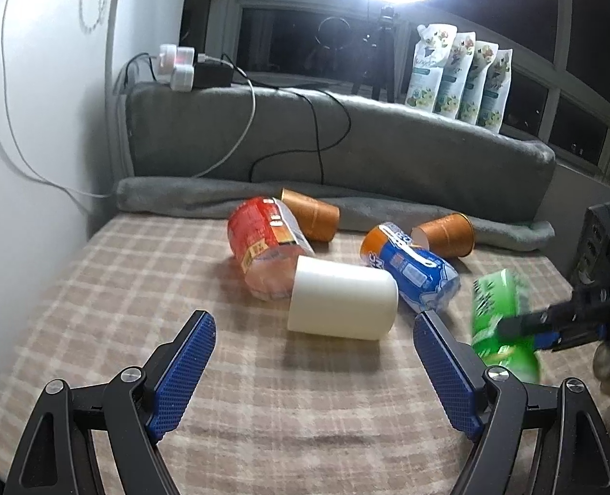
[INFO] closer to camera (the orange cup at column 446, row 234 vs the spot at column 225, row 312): The spot at column 225, row 312.
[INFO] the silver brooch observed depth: Silver brooch not visible.
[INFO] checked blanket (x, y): column 272, row 420
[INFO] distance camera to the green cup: 21.8 cm.
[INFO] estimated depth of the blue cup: 30.4 cm.
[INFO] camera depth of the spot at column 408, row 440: 18.8 cm.
